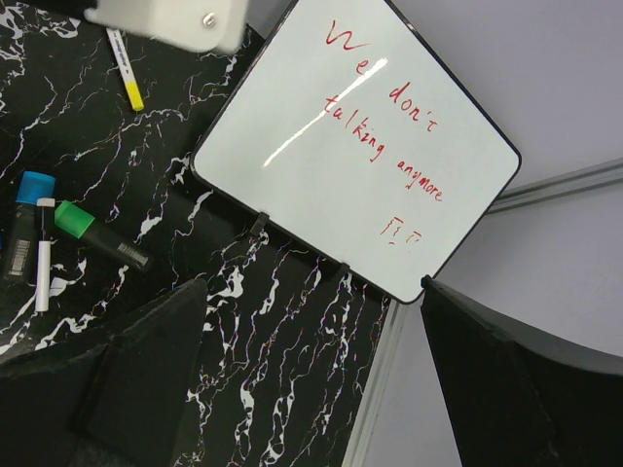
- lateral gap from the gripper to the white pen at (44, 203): left 25.6 centimetres
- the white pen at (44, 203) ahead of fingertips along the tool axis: 17.6 centimetres
